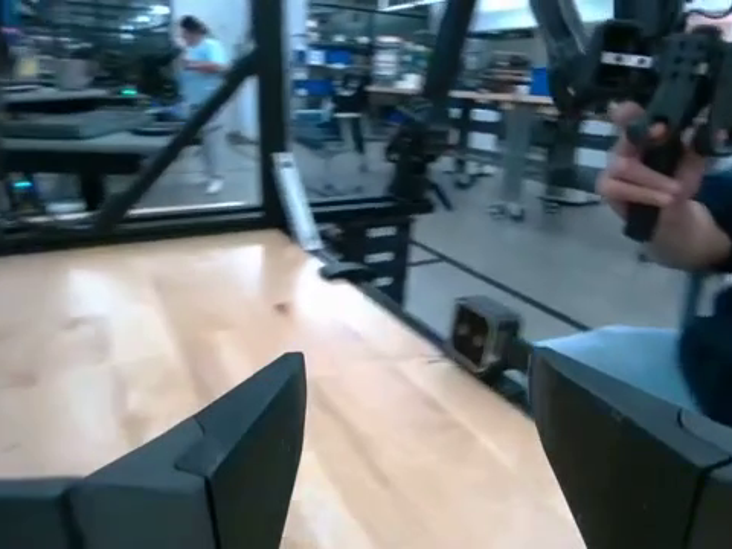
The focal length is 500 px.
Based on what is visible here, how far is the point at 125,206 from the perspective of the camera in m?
0.601

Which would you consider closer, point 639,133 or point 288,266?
point 639,133

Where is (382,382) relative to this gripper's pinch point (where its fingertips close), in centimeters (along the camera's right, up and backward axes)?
(0.2, -6.1, -26.1)

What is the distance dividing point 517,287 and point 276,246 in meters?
1.773

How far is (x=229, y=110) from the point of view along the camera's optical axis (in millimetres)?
629

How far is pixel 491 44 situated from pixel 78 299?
354.3cm

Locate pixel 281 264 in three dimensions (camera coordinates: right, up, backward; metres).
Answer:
(-0.104, 0.012, -0.609)

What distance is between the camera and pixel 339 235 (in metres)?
0.750

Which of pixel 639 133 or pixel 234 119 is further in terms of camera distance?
pixel 234 119

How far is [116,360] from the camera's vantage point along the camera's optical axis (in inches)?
15.10

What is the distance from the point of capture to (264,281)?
0.553 metres

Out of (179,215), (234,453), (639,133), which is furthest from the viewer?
(179,215)

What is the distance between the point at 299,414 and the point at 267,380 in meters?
0.014

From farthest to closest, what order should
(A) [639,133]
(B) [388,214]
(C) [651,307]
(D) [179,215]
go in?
(C) [651,307]
(B) [388,214]
(D) [179,215]
(A) [639,133]

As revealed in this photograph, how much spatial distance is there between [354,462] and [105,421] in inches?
6.43

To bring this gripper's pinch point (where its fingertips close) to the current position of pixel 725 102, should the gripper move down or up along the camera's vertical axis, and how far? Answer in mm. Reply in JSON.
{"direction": "up", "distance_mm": 130}

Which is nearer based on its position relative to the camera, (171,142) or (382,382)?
(382,382)

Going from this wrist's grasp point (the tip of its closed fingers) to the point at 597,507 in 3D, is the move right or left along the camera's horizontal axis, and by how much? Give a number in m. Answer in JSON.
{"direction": "right", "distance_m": 0.027}

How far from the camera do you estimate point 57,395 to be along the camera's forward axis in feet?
1.108

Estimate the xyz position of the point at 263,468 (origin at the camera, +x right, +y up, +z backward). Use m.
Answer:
(-0.016, -0.030, -0.076)

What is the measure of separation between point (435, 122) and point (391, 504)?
60.7 cm

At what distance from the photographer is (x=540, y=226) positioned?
3.189 metres

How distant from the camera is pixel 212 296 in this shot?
511 mm

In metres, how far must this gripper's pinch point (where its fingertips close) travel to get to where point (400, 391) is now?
0.257

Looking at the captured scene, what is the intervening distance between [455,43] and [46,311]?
2.014 feet

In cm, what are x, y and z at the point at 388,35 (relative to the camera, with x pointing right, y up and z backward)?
(17.2, 184.7, -382.3)

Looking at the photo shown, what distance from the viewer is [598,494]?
0.079 m
